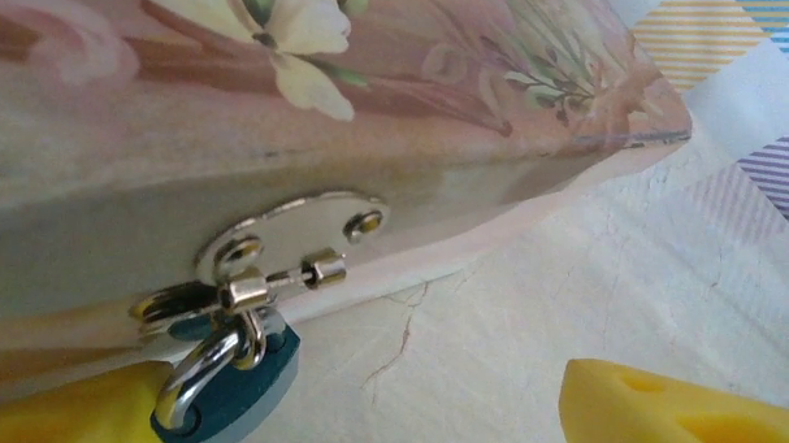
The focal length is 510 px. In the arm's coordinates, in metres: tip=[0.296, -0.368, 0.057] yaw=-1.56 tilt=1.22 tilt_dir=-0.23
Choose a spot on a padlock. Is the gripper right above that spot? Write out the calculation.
Padlock: at (224, 402)
Spot straight below the gripper: (281, 434)
Offset right in the image ≈ -0.025 m
Offset up in the image ≈ -0.005 m (measured parallel to the ground, though from here the point appears above the landing spot)
Image right, in the arm's axes = (cos(yaw), sin(yaw)) = (cos(-1.56), sin(-1.56)) = (0.011, -1.000)
Image up, in the arm's axes = (-sin(yaw), cos(yaw)) = (1.000, 0.011)
Move = offset right × image right + offset up × image up = -0.025 × (0.011, -1.000) + (-0.005) × (1.000, 0.011) = (-0.005, 0.025) m
Target = tip + move = (0.296, -0.368) + (-0.005, 0.025) = (0.291, -0.343) m
Distance to move = √((-0.005)² + 0.025²) = 0.025 m
Lined up (within 0.02 m)? 0.025 ≥ 0.02, so no
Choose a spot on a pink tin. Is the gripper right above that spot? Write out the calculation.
Pink tin: at (347, 77)
Spot straight below the gripper: (281, 434)
Offset right in the image ≈ -0.031 m (measured parallel to the ground, though from here the point appears right of the landing spot)
Offset up in the image ≈ 0.024 m
Image right, in the arm's axes = (cos(yaw), sin(yaw)) = (cos(-1.56), sin(-1.56)) = (0.011, -1.000)
Image up, in the arm's axes = (-sin(yaw), cos(yaw)) = (1.000, 0.011)
Move = offset right × image right + offset up × image up = -0.031 × (0.011, -1.000) + 0.024 × (1.000, 0.011) = (0.024, 0.031) m
Target = tip + move = (0.296, -0.368) + (0.024, 0.031) = (0.320, -0.337) m
Distance to move = √(0.024² + 0.031²) = 0.039 m
Lined up (within 0.02 m)? 0.039 ≥ 0.02, so no
